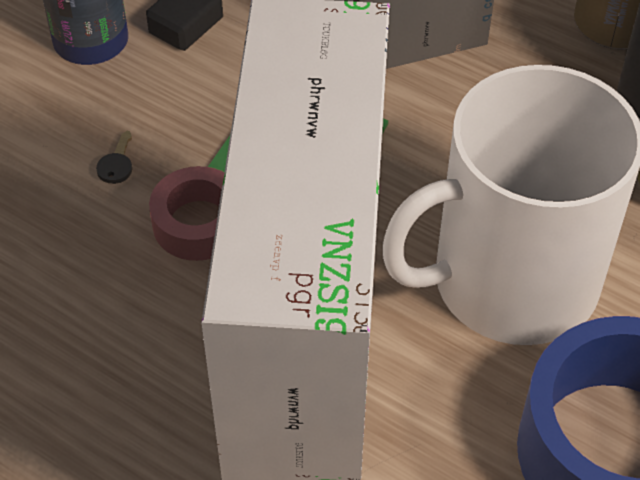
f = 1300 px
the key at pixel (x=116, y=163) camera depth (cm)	74.0
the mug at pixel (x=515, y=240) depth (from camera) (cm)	60.4
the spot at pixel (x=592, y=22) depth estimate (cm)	78.9
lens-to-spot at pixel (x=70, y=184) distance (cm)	73.5
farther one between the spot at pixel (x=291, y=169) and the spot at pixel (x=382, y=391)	spot at pixel (x=382, y=391)
